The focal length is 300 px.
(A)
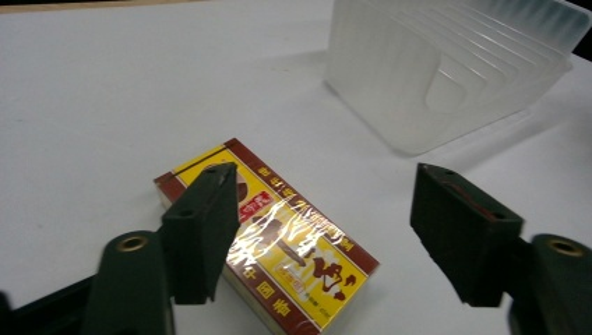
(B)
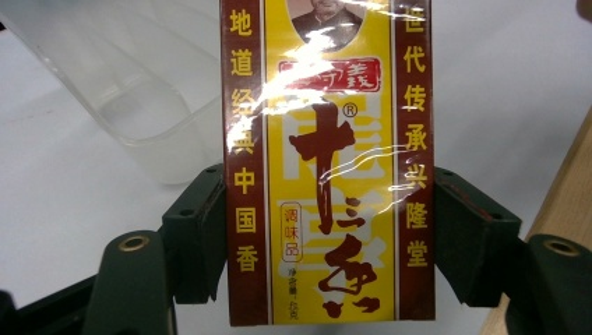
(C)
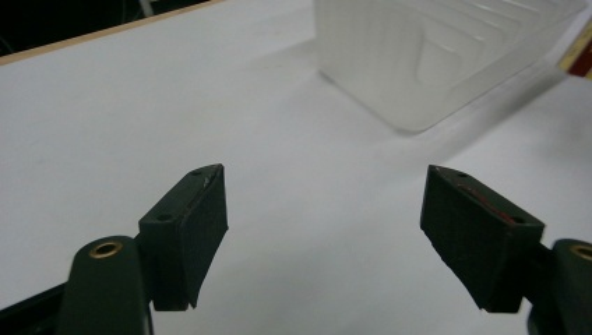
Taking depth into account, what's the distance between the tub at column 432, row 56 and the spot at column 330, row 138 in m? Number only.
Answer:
0.094
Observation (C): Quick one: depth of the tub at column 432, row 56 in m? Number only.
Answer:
0.216
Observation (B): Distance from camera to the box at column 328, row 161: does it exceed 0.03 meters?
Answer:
Yes
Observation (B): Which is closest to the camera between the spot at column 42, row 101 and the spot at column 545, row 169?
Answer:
spot at column 545, row 169
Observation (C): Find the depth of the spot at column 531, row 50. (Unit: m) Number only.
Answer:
0.263
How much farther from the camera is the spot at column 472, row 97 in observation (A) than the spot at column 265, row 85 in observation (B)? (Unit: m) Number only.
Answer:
0.156
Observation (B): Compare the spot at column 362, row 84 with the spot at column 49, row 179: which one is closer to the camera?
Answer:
spot at column 362, row 84
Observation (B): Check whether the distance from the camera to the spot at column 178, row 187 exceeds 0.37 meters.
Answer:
No
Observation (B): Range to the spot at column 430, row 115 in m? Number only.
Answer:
0.074
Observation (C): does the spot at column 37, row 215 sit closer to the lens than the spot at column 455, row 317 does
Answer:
No
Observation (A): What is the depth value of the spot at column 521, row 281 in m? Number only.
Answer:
0.065
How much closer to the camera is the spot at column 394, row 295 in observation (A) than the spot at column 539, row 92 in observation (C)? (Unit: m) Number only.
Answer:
0.102
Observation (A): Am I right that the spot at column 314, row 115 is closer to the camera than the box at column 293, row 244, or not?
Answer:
No
